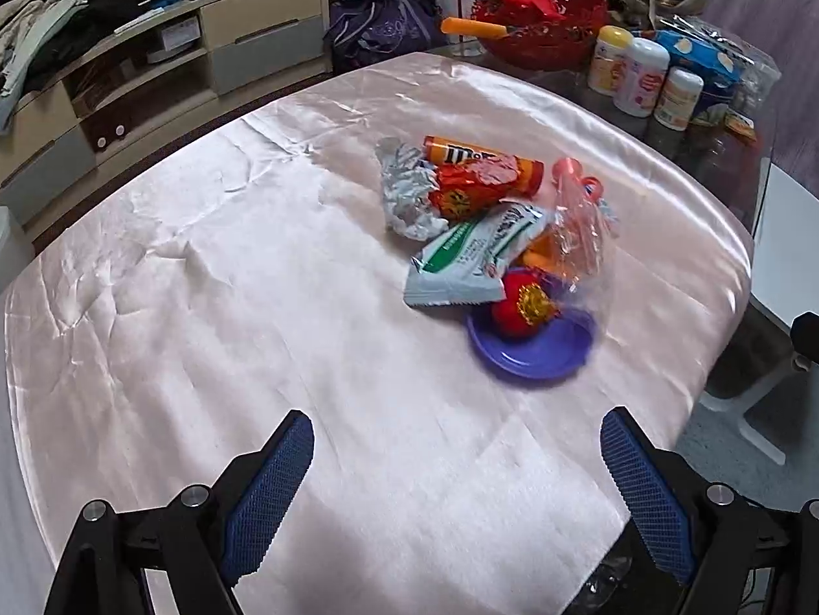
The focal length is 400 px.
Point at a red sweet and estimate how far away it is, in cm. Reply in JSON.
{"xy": [524, 304], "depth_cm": 22.2}
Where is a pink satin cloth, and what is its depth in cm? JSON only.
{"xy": [201, 291], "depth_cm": 24.3}
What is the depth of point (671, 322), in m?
0.259
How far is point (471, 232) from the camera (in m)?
0.265
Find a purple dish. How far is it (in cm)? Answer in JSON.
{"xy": [531, 352], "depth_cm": 23.5}
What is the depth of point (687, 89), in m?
0.407
